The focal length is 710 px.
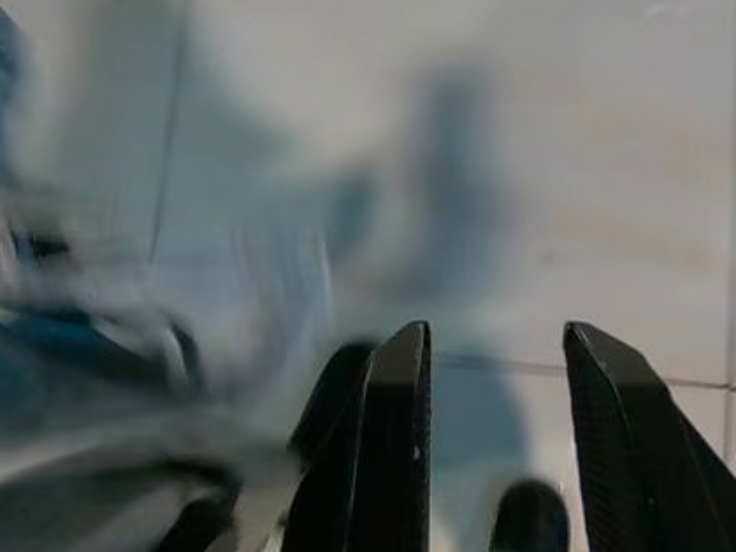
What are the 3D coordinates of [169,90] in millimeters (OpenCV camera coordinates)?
(-212, -200, 783)

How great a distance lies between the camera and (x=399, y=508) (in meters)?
0.07

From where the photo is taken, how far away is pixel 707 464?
75 millimetres

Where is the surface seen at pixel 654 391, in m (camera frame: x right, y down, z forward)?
(0.035, 0.014, 0.085)

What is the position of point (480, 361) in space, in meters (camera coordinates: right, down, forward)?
(0.098, 0.073, 0.613)

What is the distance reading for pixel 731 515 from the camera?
0.230 feet

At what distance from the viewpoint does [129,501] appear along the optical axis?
0.32 metres

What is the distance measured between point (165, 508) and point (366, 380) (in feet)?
0.91

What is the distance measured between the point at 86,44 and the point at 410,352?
83.2 centimetres

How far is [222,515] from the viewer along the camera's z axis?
1.100 feet

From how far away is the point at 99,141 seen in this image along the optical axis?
0.79 meters

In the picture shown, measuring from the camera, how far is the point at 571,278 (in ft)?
1.99

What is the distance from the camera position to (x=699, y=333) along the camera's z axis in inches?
22.56

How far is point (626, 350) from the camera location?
0.315ft
